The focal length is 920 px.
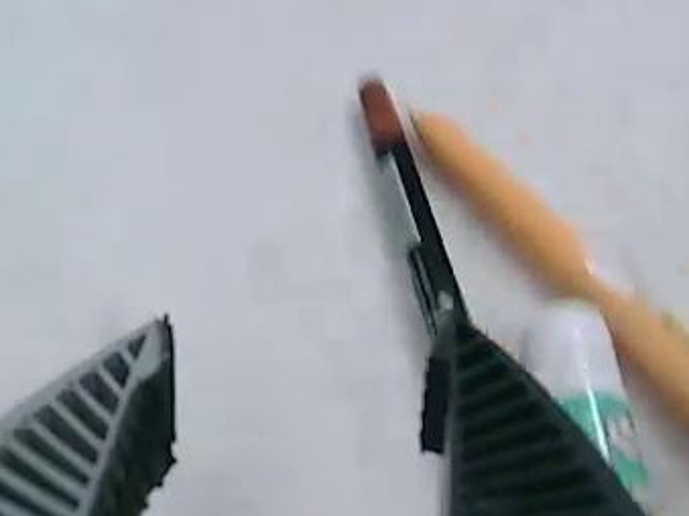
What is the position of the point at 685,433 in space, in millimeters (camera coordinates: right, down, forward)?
(69, 35, 203)

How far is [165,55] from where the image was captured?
1.019ft

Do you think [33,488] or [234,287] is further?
[234,287]

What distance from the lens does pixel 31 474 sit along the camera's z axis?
0.10 metres

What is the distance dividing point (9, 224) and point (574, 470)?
0.23 m

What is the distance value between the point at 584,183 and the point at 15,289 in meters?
0.17

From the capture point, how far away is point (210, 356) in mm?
243

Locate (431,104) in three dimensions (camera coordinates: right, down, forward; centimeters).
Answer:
(2.5, -4.5, 26.8)

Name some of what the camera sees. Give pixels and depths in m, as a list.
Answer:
- brown pen (413,214): 0.235 m

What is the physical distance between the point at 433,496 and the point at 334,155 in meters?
0.10

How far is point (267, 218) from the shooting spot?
0.26 meters

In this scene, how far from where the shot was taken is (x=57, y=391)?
111mm

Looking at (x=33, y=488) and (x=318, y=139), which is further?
(x=318, y=139)

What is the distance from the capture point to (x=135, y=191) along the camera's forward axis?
28.1cm

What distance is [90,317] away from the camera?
0.26 meters

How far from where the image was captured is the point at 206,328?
0.815 feet

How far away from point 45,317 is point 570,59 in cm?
16.8
